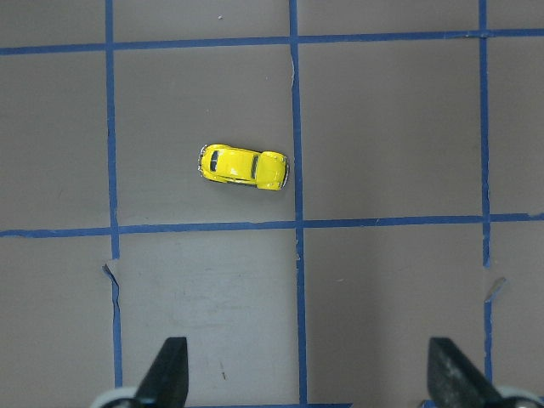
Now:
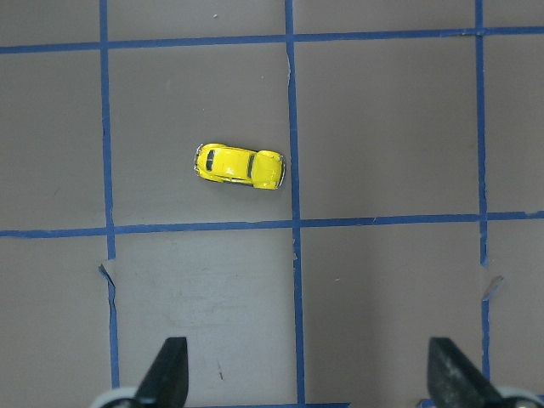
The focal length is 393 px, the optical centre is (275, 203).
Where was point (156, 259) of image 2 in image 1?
[160, 259]
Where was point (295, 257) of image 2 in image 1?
[298, 258]
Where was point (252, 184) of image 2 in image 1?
[255, 185]
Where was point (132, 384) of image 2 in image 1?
[133, 384]
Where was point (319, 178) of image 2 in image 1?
[322, 179]
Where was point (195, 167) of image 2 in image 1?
[200, 168]
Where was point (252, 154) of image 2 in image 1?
[255, 155]
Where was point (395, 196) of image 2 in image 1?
[398, 198]
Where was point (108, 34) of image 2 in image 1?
[114, 35]
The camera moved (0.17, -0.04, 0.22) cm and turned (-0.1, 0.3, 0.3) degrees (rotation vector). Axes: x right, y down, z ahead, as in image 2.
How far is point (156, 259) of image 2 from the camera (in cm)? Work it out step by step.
Same point in image 1: (160, 259)
Lens distortion: small
Without the rotation = (160, 259) rotated by (0.1, -0.3, -0.3) degrees = (158, 259)
Disparity in x = 158 - 156 = 2 px, too small to triangulate
Depth ~ 51.1 cm
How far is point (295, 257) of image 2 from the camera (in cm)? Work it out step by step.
Same point in image 1: (298, 258)
Lens distortion: small
Without the rotation = (298, 258) rotated by (0.1, -0.3, -0.3) degrees = (296, 257)
Disparity in x = 296 - 295 = 1 px, too small to triangulate
Depth ~ 51.0 cm
